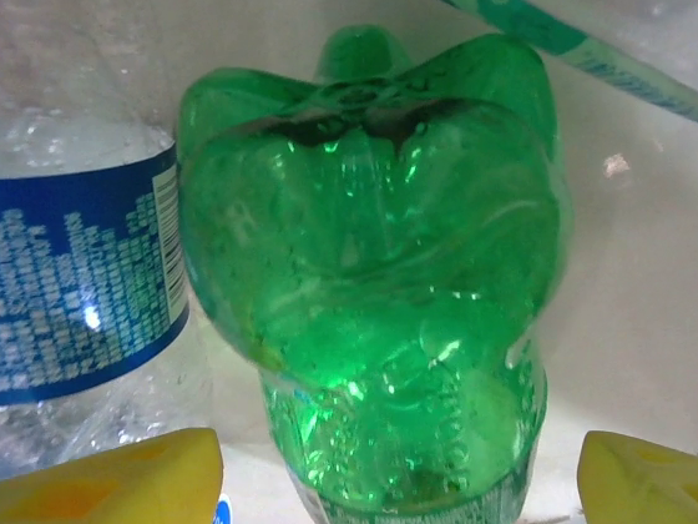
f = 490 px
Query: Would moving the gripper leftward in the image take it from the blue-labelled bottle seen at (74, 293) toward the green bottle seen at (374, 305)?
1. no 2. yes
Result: 1.
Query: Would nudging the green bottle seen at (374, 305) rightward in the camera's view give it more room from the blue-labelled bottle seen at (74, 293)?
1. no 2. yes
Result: 2.
